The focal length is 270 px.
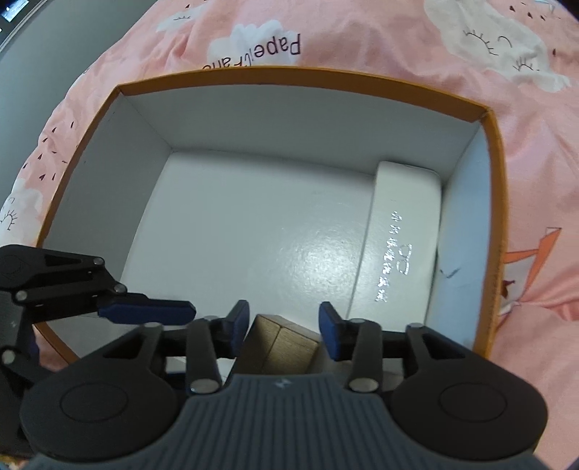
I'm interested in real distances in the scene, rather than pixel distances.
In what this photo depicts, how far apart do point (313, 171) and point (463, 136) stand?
134mm

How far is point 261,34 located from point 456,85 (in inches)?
8.58

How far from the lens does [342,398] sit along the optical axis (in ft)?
0.164

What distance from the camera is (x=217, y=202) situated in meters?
0.252

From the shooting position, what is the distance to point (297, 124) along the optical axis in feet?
0.619

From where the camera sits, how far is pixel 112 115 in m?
0.188

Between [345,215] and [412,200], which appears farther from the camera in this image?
[345,215]

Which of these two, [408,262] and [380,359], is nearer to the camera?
[380,359]

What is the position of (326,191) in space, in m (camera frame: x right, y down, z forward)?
(0.036, -0.045, 0.232)

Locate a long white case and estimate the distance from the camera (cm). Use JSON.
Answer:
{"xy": [398, 239], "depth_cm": 18.2}

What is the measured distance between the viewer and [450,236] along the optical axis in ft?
0.537

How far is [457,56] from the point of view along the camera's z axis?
0.206m

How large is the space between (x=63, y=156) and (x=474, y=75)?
24.35 inches

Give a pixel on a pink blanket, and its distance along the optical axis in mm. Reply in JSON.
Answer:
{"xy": [398, 43], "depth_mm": 186}

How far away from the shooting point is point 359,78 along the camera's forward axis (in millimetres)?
129

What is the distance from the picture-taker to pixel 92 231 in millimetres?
204

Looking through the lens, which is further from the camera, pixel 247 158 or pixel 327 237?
pixel 247 158

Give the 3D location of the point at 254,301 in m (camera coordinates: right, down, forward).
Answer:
(-0.025, 0.049, 0.223)

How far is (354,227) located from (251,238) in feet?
0.292
